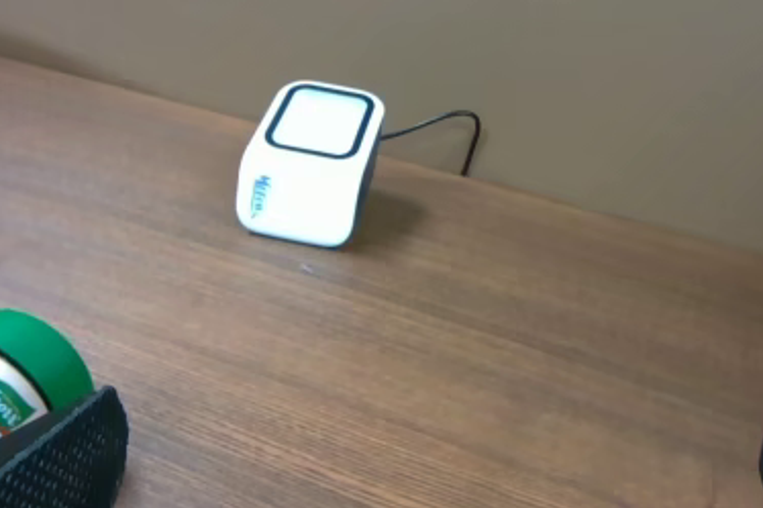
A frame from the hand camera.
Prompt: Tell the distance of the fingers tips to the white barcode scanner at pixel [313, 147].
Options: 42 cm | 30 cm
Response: 42 cm

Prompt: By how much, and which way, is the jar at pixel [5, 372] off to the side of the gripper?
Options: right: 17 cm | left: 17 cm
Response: left: 17 cm

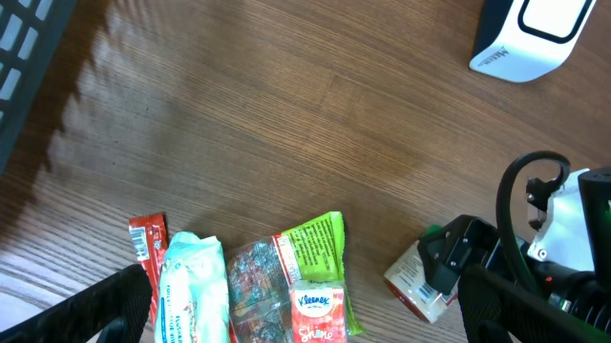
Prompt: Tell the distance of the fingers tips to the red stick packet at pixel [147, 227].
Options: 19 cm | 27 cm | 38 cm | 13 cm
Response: 27 cm

